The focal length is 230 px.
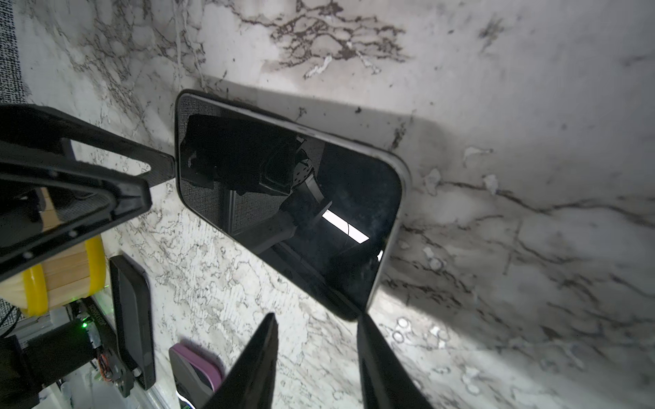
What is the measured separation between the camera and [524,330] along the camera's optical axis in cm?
8.4

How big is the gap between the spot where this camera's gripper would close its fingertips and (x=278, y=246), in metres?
0.046

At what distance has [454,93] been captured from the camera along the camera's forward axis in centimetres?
8.3

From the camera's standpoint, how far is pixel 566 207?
0.073 m

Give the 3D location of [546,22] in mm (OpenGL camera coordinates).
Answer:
(68, 49, -68)

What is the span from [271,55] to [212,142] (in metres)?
0.058

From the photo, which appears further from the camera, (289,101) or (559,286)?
(289,101)

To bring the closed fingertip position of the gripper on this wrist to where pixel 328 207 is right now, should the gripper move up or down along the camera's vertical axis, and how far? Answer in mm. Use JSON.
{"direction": "up", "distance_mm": 46}

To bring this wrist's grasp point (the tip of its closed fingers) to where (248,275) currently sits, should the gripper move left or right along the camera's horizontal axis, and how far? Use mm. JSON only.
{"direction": "left", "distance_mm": 47}

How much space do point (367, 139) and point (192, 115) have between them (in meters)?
0.112

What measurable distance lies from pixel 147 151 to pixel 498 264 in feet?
0.680

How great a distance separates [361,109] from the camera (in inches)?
3.94

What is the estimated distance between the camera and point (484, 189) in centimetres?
8.3

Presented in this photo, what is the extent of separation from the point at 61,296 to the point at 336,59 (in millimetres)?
400

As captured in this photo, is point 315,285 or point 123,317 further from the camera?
point 123,317

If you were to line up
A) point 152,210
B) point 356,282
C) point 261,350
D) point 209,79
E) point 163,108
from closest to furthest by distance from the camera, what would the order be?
point 261,350, point 356,282, point 209,79, point 163,108, point 152,210

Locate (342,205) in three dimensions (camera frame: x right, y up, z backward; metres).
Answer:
(0.011, -0.004, -0.103)

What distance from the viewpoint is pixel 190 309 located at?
0.674 feet

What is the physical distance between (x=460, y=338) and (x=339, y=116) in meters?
0.104

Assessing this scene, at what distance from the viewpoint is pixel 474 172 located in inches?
3.28

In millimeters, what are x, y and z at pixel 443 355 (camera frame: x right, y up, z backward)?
(55, -65, -100)

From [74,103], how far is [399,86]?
14.16 inches

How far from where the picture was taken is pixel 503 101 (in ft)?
0.250

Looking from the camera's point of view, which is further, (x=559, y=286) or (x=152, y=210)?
(x=152, y=210)

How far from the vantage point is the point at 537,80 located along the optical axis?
7.1 centimetres

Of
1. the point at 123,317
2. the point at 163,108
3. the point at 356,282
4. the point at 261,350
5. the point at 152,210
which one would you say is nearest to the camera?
the point at 261,350

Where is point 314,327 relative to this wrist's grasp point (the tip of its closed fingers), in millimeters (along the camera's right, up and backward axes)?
(-1, -21, -41)
